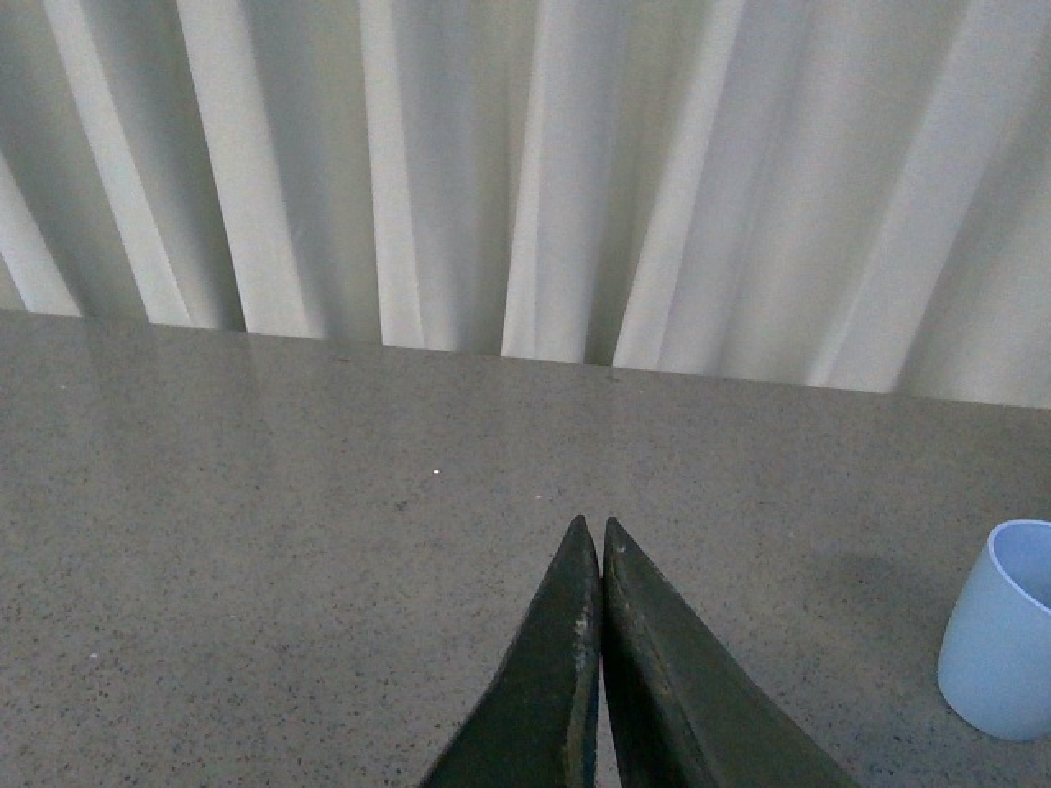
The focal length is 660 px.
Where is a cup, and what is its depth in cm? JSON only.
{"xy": [1007, 649], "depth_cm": 32.2}
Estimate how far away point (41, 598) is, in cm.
40.6
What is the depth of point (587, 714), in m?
0.062
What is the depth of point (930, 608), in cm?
42.5
